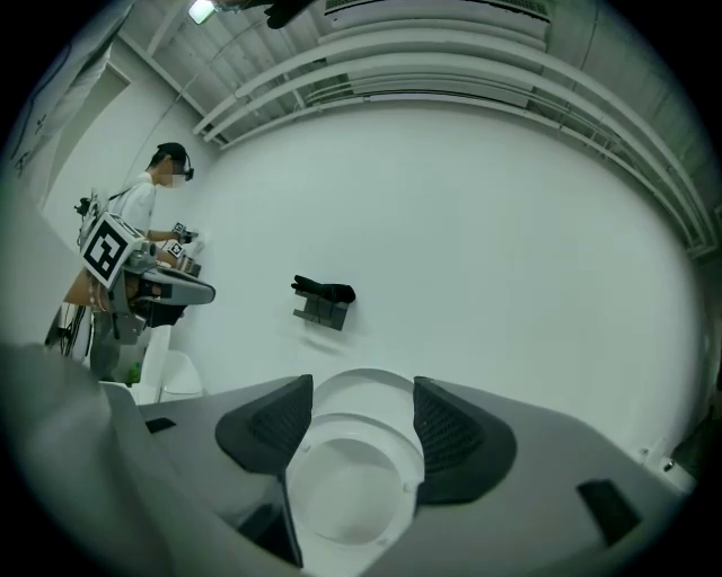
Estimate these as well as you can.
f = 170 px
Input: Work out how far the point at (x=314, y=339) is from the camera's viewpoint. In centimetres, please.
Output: Around 59.4 cm
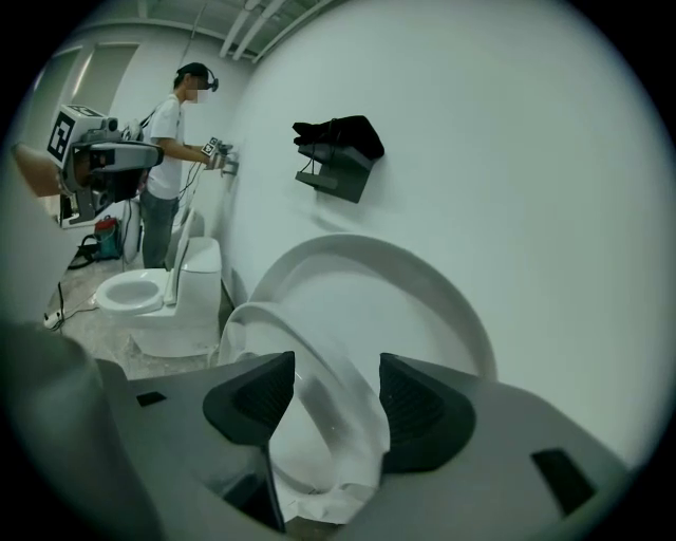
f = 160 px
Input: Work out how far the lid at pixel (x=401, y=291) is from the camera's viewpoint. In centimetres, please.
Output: Around 15.2 cm
